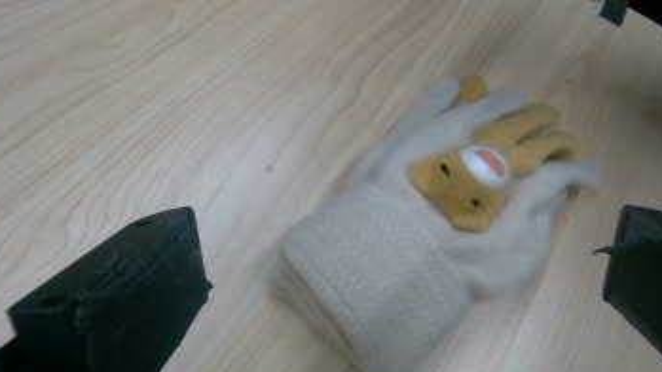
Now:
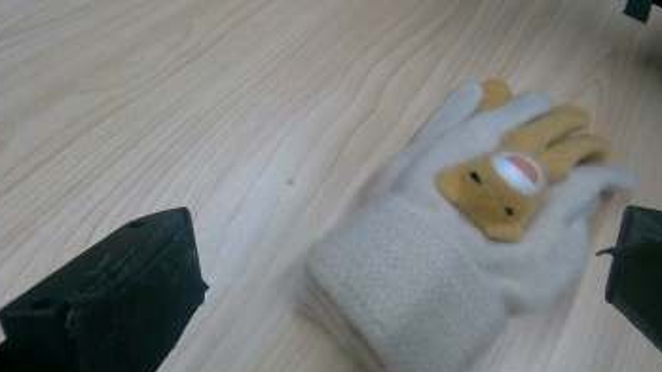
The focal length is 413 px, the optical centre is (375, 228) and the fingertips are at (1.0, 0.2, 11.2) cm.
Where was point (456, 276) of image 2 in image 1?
[423, 262]
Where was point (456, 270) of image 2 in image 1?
[423, 257]
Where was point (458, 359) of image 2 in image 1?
[422, 341]
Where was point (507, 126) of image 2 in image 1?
[480, 121]
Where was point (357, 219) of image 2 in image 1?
[332, 206]
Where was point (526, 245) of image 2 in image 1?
[491, 235]
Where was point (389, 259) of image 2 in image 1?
[360, 245]
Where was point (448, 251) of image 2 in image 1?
[416, 239]
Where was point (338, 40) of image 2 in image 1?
[320, 31]
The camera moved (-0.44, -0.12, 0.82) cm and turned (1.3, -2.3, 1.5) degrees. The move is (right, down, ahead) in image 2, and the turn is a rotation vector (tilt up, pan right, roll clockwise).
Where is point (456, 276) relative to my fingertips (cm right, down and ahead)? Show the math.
Match in image 1: (423, 262)
Lens distortion: small
With the camera's turn undone = (423, 262) rotated by (-1.3, 2.3, -1.5) degrees = (441, 270)
Shift in x = 441 - 456 = -15 px
Pixels from centre = 441 - 375 = 66 px
Depth = (focal length * move right - pixels from centre * move ahead) / shift = (413 * (-0.44) - 66 * 0.82) / (-15) = (-181.72 - 54.12) / (-15) = -235.84 / (-15) = 15.7 cm
Right of the camera = (x - centre x) * depth / focal length = (456 - 375) * 15.7 / 413 = 3.1 cm
Down from the camera = (y - centre y) * depth / focal length = (276 - 228) * 15.7 / 413 = 1.8 cm
From the fingertips = (right, down, depth) - fingertips = (3.1, 1.8, 15.7) - (1.0, 0.2, 11.2) = (2.1, 1.6, 4.5) cm
Between the fingers? no
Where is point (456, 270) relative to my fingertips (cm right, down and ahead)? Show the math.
Match in image 1: (423, 257)
Lens distortion: small
With the camera's turn undone = (423, 257) rotated by (-1.3, 2.3, -1.5) degrees = (441, 265)
Shift in x = 441 - 456 = -15 px
Pixels from centre = 441 - 375 = 66 px
Depth = (focal length * move right - pixels from centre * move ahead) / shift = (413 * (-0.44) - 66 * 0.82) / (-15) = (-181.72 - 54.12) / (-15) = -235.84 / (-15) = 15.7 cm
Right of the camera = (x - centre x) * depth / focal length = (456 - 375) * 15.7 / 413 = 3.1 cm
Down from the camera = (y - centre y) * depth / focal length = (270 - 228) * 15.7 / 413 = 1.6 cm
From the fingertips = (right, down, depth) - fingertips = (3.1, 1.6, 15.7) - (1.0, 0.2, 11.2) = (2.1, 1.4, 4.5) cm
Between the fingers? no
